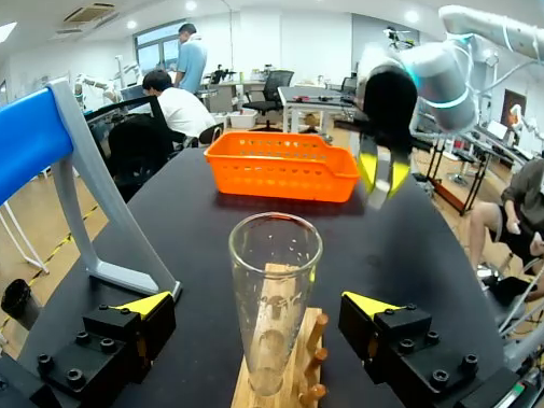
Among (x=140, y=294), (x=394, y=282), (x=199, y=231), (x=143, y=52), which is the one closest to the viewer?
(x=140, y=294)

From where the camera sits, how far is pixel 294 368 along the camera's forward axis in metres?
0.174

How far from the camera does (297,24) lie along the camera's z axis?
3.775 metres

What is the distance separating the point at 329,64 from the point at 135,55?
16.140ft

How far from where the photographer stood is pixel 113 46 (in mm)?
3551

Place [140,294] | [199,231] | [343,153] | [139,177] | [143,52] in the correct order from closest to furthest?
1. [140,294]
2. [199,231]
3. [343,153]
4. [139,177]
5. [143,52]

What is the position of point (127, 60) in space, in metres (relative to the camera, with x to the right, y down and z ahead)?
(-3.644, -3.808, 4.189)

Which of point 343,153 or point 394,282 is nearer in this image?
point 394,282

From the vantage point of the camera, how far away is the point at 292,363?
180 millimetres

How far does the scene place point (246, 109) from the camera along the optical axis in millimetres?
3585

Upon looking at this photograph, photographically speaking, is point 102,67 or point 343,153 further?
point 102,67

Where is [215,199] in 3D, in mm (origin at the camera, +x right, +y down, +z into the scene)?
(-109, -9, 437)

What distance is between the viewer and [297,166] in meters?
0.388

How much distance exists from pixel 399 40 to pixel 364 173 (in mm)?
2289

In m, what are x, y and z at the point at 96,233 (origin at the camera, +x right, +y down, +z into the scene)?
(-1.402, 0.224, 1.430)

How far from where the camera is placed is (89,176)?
0.158 metres

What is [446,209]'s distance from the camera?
1776 millimetres

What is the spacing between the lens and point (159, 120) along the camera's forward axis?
0.922 meters

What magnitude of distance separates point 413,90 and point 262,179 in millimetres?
294

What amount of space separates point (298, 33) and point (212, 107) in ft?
8.569

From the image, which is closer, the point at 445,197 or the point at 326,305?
the point at 326,305

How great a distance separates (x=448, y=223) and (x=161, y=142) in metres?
2.264

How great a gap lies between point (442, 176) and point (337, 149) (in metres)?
2.915
